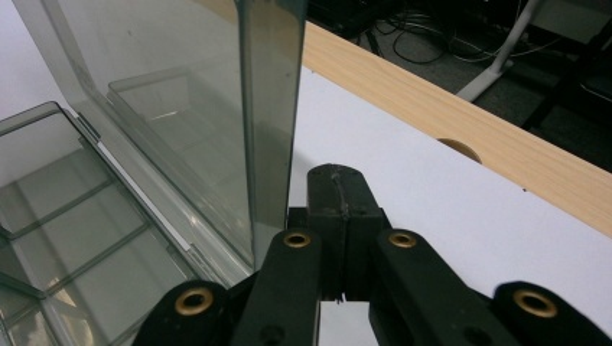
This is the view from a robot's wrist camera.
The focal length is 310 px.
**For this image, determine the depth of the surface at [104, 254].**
About 7.1 inches from the camera.

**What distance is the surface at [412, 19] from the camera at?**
66.2 inches, roughly.

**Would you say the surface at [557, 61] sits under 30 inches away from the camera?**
no

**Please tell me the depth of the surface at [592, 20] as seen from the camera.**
Its depth is about 42.5 inches.

